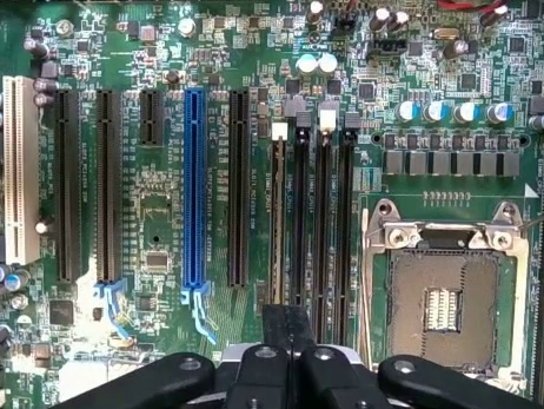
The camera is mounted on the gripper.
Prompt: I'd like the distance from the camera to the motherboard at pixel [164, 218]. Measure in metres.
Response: 0.216

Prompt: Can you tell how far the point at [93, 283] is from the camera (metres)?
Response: 0.219

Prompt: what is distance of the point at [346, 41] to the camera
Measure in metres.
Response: 0.208

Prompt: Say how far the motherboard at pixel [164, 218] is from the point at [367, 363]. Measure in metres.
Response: 0.116

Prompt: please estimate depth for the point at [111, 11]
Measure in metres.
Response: 0.205

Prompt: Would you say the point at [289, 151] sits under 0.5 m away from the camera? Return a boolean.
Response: true

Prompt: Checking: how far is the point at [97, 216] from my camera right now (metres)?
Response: 0.212

